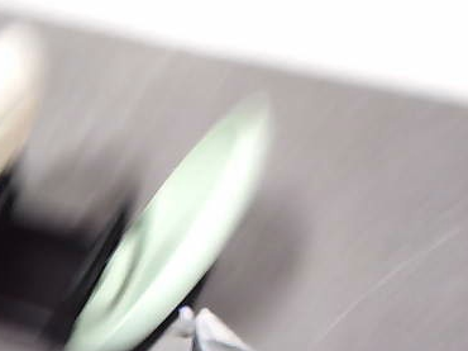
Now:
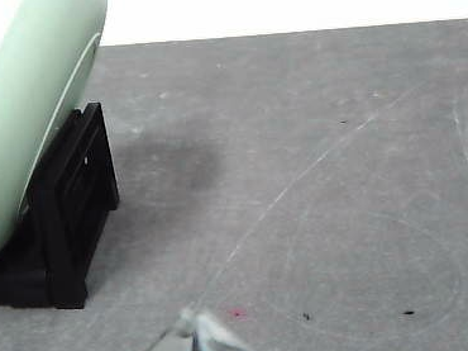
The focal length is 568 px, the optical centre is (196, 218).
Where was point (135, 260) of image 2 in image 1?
hidden
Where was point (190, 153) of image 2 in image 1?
[281, 230]
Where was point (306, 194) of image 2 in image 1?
[373, 313]
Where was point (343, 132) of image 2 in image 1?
[421, 245]
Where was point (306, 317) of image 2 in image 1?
out of view
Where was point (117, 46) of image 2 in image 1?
[233, 54]
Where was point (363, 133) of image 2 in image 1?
[438, 252]
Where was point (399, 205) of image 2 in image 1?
out of view
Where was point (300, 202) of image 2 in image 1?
[366, 321]
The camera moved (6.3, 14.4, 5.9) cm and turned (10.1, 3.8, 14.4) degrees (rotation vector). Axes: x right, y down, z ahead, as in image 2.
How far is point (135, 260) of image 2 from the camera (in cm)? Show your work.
Same point in image 1: hidden, so can't triangulate
Depth ≈ 36.2 cm
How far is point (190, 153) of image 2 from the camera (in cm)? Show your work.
Same point in image 1: (281, 230)
Lens distortion: small
Corrected for the turn = (281, 230) rotated by (-10.1, -3.8, -14.4) degrees = (257, 313)
Shift in y = 313 - 153 = 160 px
Pixels from centre = 313 - 218 = 95 px
Depth = (focal length * move down - pixels from centre * move ahead) / shift = (568 * 14.4 - 95 * 5.9) / 160 = (8179.2 - 560.5) / 160 = 7618.7 / 160 = 47.6 cm
